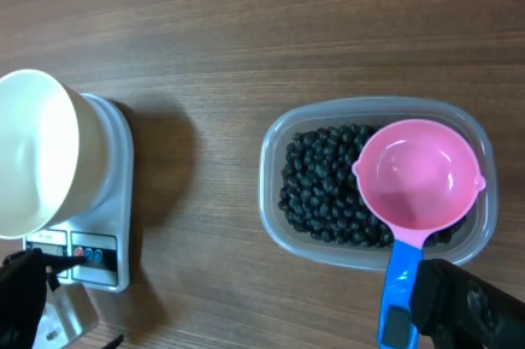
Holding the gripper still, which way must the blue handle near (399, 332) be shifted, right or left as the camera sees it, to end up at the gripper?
left
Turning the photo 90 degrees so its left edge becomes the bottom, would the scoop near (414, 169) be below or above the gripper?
above
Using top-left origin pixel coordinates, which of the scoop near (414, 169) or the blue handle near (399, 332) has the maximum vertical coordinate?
the blue handle
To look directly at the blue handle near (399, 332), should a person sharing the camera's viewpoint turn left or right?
right
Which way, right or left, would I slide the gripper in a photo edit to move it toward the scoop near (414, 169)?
right
